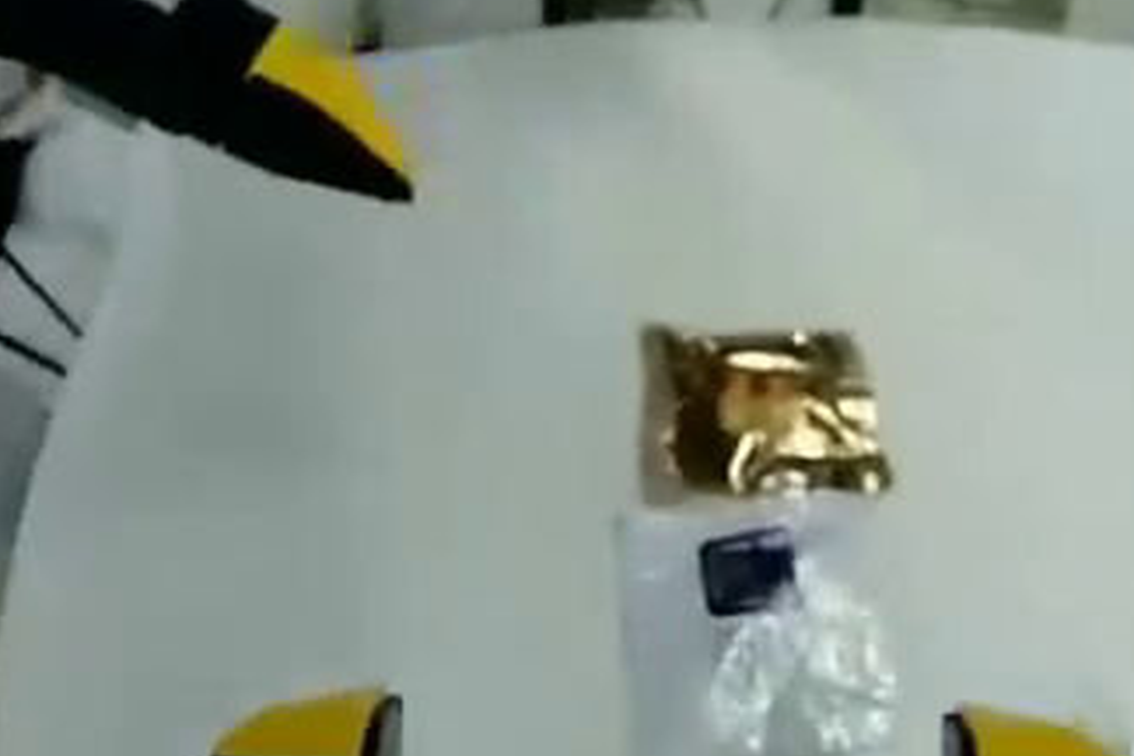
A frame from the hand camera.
- Give me the width of the gold foil sachet, please. I need it in cm. A rough figure will do.
= 6
- What depth would a depth sensor at the camera report for the gold foil sachet? I need it in cm. A rough figure will do.
= 20
